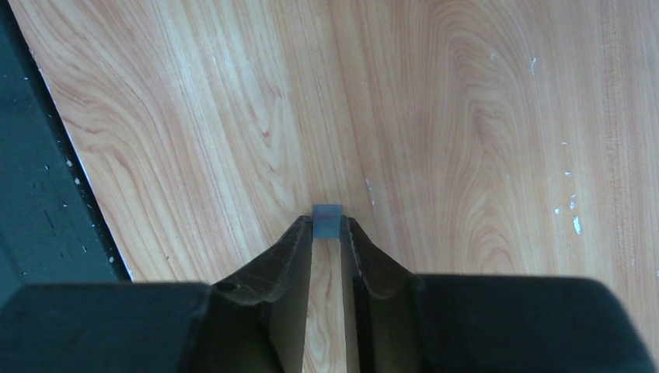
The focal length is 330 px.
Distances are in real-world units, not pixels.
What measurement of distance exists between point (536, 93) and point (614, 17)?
1.66 inches

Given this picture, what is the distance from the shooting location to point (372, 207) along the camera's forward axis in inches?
5.98

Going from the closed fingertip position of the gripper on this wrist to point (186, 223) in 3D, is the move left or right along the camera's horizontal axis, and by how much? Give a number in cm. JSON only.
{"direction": "left", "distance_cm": 5.7}

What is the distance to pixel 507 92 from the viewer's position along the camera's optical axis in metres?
0.143

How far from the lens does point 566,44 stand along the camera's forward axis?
14.0 cm

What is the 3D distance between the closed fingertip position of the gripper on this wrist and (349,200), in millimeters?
20

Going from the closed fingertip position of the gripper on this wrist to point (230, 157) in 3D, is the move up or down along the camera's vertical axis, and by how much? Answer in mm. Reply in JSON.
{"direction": "up", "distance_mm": 30}

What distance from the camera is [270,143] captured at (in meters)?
0.144

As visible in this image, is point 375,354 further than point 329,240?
No

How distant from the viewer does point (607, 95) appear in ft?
0.478

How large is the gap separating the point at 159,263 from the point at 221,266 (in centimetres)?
2.8

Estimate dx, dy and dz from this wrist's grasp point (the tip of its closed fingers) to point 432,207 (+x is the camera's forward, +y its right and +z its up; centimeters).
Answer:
(0.4, 5.5, 0.8)

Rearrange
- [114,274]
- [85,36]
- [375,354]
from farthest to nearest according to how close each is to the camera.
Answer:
1. [114,274]
2. [85,36]
3. [375,354]

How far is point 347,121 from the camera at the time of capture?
14.3 cm

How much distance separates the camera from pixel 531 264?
0.533 ft

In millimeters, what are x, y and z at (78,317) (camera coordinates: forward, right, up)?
(32, -24, -13)

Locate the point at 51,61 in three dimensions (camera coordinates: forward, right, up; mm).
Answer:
(132, -110, 49)

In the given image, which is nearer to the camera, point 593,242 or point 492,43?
point 492,43

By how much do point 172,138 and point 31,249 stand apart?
0.081 metres

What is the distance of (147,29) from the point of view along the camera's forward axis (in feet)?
0.431

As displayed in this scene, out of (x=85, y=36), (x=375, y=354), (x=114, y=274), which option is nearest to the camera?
(x=375, y=354)

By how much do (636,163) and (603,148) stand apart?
19mm

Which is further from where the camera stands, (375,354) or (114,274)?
(114,274)

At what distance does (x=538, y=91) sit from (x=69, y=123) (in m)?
0.200

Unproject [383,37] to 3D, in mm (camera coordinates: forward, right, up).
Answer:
(136, 23, 60)

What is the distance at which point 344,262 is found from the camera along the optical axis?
0.143m

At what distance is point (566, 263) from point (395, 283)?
136 millimetres
